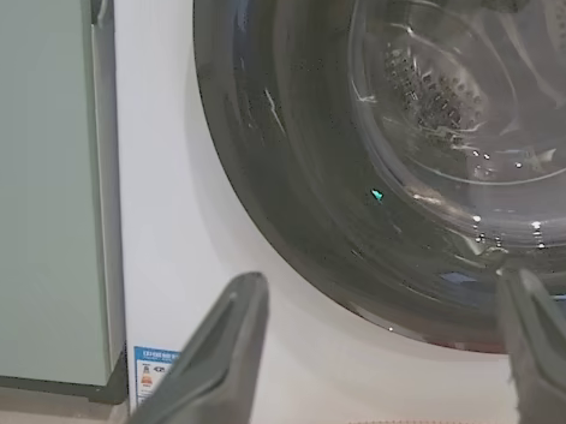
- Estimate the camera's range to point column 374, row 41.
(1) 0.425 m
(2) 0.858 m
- 1
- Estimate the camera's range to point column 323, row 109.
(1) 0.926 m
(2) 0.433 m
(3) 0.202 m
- 2
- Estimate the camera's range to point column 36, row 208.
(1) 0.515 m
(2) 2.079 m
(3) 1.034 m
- 1
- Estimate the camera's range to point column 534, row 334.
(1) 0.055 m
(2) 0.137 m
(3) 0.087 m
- 3
